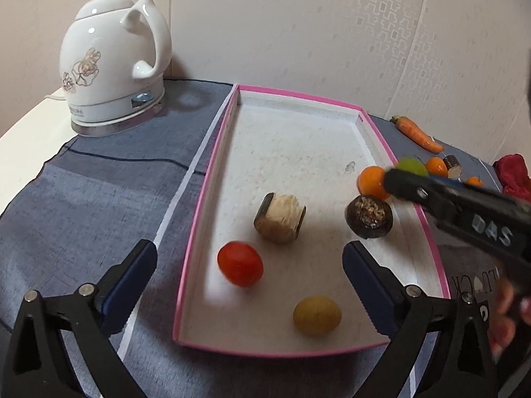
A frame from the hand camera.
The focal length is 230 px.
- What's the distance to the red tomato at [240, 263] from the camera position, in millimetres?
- 126 millimetres.
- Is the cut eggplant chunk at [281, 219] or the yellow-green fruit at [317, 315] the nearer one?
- The yellow-green fruit.
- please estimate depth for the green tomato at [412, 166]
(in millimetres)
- 134 millimetres.
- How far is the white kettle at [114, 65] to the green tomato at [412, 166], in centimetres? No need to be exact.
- 30 centimetres.
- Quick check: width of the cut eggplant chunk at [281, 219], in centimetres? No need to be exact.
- 3 centimetres.
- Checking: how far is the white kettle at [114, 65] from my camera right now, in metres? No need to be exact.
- 0.20 metres.
